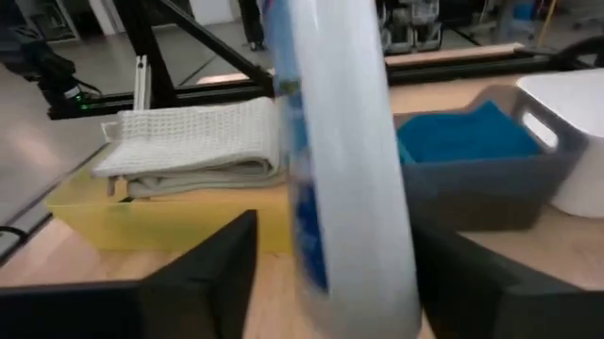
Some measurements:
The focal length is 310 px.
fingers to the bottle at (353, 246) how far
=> Looks like 3.1 cm.
